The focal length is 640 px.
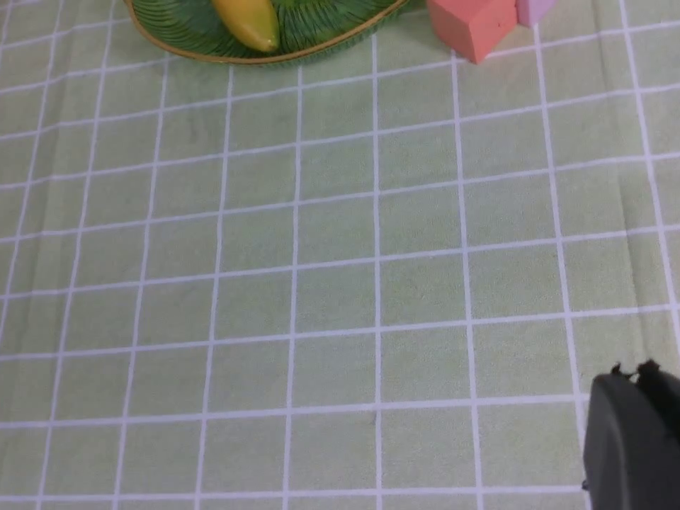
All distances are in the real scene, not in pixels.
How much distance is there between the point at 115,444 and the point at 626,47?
35.0 centimetres

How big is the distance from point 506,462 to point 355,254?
13.2cm

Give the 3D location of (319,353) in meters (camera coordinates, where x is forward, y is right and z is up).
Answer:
(0.338, -0.011, -0.052)

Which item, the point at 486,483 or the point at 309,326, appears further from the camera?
the point at 309,326

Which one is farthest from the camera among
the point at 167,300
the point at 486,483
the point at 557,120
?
the point at 167,300

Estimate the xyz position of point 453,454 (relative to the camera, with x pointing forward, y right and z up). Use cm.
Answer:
(30.0, 5.4, -9.4)

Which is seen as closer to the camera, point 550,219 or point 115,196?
point 550,219

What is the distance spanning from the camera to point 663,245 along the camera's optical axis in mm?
301

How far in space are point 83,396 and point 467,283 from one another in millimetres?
225

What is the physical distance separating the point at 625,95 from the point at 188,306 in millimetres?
265

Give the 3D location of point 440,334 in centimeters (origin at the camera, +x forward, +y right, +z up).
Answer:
(32.1, 5.1, -4.0)

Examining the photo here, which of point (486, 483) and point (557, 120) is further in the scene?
point (557, 120)

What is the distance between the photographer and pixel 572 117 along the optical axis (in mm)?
337

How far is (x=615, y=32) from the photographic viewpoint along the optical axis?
0.346 m

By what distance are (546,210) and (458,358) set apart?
89 millimetres

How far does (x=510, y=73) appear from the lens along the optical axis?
14.09 inches

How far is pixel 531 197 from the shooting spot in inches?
12.99

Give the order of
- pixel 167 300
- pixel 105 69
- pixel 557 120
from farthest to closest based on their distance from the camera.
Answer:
1. pixel 105 69
2. pixel 167 300
3. pixel 557 120

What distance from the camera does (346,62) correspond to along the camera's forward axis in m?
0.397

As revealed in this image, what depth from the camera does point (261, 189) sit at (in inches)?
15.15

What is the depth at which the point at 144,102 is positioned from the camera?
0.438 metres

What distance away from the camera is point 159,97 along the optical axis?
0.435 m

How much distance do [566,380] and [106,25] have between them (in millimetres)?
393
